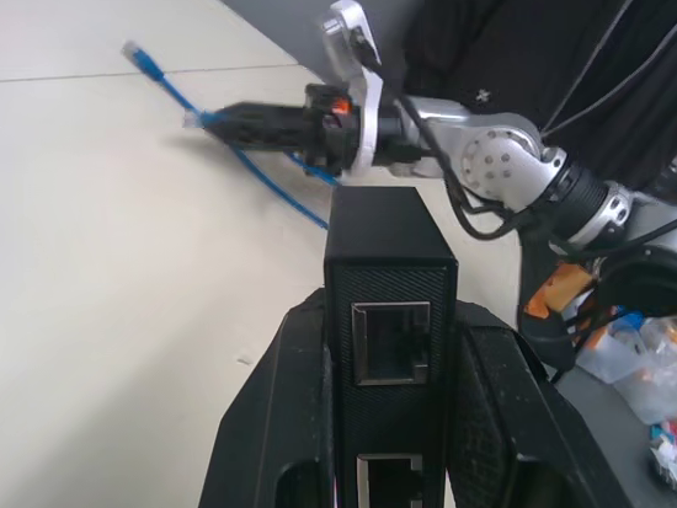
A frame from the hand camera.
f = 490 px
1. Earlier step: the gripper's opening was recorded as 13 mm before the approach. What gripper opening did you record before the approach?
13 mm
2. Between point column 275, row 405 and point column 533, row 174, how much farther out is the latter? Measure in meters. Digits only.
0.29
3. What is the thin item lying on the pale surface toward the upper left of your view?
It is a blue cable with a clear plastic connector.
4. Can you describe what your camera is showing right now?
A black box-shaped object with square openings is between black gripper fingers in the foreground, with a silver and black robot arm reaching over a pale surface toward a blue cable, and dark cloth and clutter at the right.
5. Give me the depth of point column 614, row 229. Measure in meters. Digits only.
0.35
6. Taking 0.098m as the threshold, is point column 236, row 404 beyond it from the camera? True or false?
False
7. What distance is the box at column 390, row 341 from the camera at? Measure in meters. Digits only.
0.08
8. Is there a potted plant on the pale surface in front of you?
No, there isn't.
